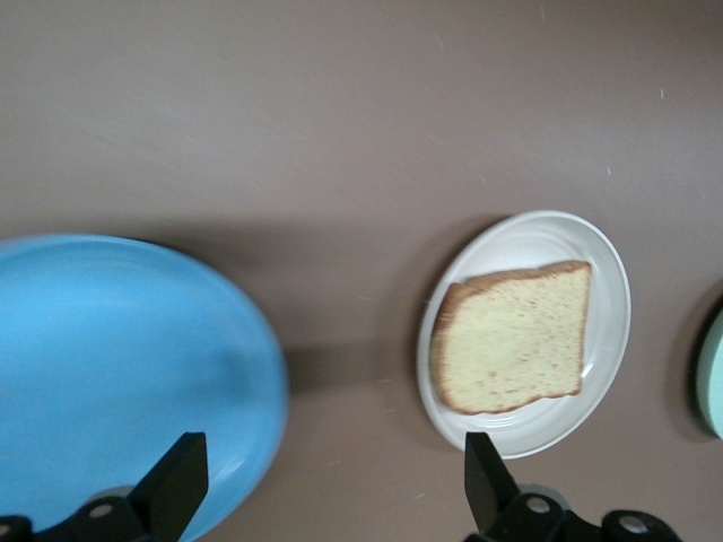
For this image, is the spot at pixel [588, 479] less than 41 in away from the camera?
yes
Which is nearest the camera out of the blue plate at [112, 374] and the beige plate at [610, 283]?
the blue plate
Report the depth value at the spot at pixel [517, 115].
13.0 in
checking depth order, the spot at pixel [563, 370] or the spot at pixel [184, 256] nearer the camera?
the spot at pixel [184, 256]
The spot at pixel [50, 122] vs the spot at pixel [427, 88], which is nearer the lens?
the spot at pixel [50, 122]
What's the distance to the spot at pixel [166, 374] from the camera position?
10.5 in
